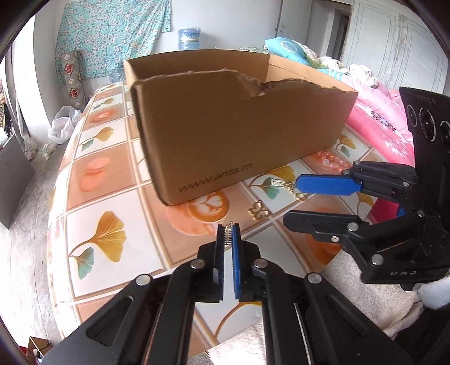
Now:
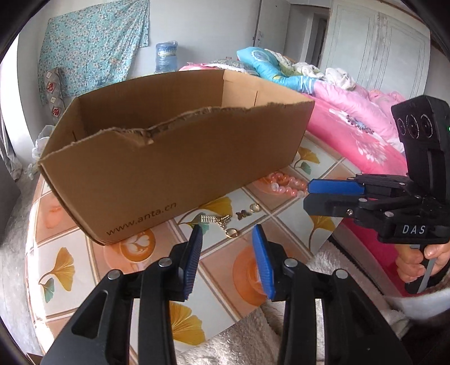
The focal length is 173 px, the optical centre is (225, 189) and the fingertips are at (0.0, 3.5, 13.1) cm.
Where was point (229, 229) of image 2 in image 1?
[297, 193]
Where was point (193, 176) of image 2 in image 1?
[273, 138]
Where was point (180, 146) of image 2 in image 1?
[275, 106]
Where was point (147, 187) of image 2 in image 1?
[237, 141]
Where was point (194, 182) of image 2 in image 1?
[271, 145]
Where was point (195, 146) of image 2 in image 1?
[283, 109]
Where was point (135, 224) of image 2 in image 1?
[211, 182]
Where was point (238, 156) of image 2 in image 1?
[305, 128]
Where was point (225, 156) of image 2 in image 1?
[298, 125]
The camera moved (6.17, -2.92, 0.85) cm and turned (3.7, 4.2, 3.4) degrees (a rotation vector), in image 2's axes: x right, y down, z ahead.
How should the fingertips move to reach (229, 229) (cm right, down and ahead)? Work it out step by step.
Same point in image 1: (297, 193)
Lens distortion: too large to triangulate
Estimated depth ≈ 17.8 cm
Right of the camera = (x − centre x) × depth / focal length = (229 − 225) × 17.8 / 173 = 0.4 cm
Down from the camera = (y − centre y) × depth / focal length = (229 − 189) × 17.8 / 173 = 4.1 cm
From the fingertips = (right, down, depth) − fingertips = (0.4, 4.1, 17.8) − (0.0, 3.5, 13.1) = (0.4, 0.6, 4.7) cm
Is that point where the fingertips would close? no
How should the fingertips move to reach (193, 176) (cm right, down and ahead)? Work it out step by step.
Same point in image 1: (273, 138)
Lens distortion: small
Without the rotation = (273, 138) rotated by (-3.7, -4.2, -3.4) degrees = (256, 148)
Disparity in x = 256 − 193 = 63 px
Pixels from centre = 256 − 225 = 31 px
Depth = (focal length × move right − pixels from centre × move ahead) / disparity = (173 × 6.17 − 31 × 0.85) / 63 = (1067.41 − 26.35) / 63 = 1041.06 / 63 = 16.5 cm
Right of the camera = (x − centre x) × depth / focal length = (193 − 225) × 16.5 / 173 = -3.1 cm
Down from the camera = (y − centre y) × depth / focal length = (176 − 189) × 16.5 / 173 = -1.2 cm
From the fingertips = (right, down, depth) − fingertips = (-3.1, -1.2, 16.5) − (0.0, 3.5, 13.1) = (-3.1, -4.7, 3.4) cm
Is that point where the fingertips would close? no
